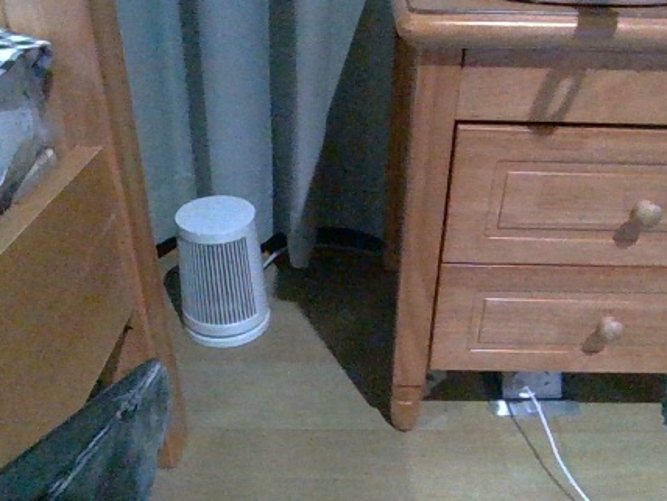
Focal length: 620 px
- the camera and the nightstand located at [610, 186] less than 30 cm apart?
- No.
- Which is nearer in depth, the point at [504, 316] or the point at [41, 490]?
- The point at [41, 490].
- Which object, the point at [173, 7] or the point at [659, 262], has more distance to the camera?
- The point at [173, 7].
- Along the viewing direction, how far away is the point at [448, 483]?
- 72.7 cm.
